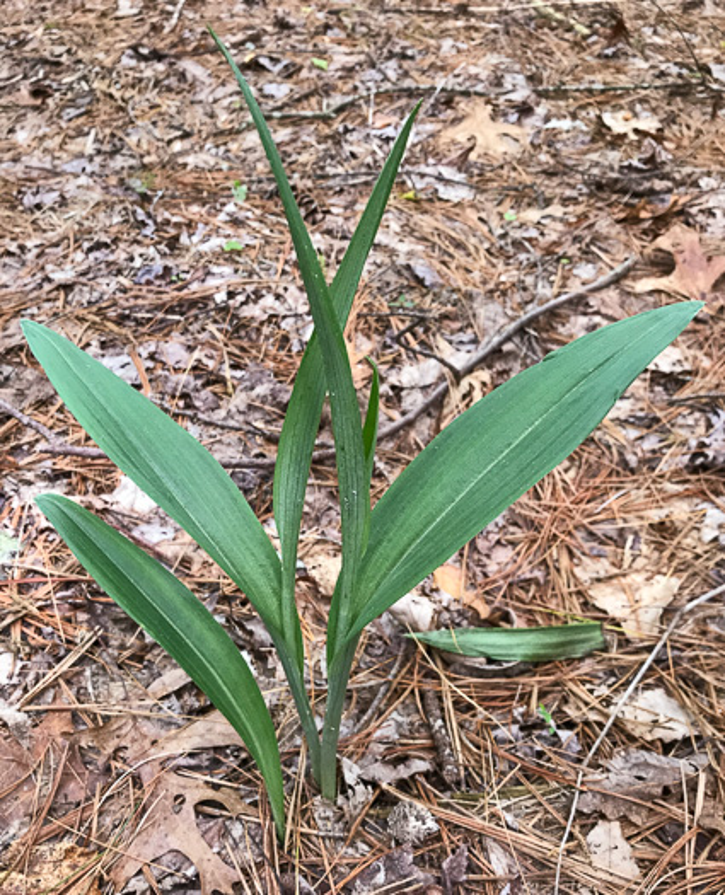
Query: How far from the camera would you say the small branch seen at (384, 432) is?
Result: around 22.7 inches
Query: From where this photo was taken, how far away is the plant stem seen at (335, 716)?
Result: around 15.5 inches
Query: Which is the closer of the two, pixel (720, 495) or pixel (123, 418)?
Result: pixel (123, 418)
